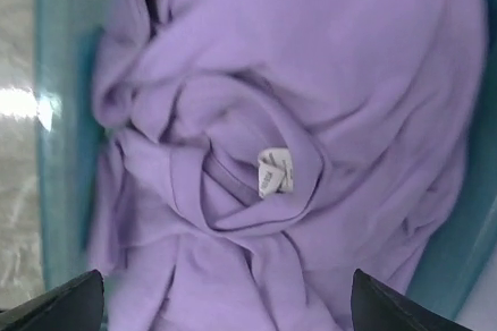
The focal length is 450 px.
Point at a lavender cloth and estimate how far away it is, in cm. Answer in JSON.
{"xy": [343, 60], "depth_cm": 20.5}
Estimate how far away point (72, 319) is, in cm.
12.3
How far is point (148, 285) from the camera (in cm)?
27.6
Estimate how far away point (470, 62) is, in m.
0.233
